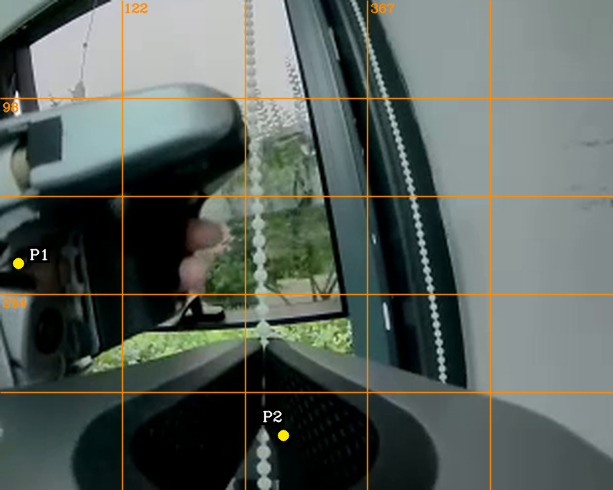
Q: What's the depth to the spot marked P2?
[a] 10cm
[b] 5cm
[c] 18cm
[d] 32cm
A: a
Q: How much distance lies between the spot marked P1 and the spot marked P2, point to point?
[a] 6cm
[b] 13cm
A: b
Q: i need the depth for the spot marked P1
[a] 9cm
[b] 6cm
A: a
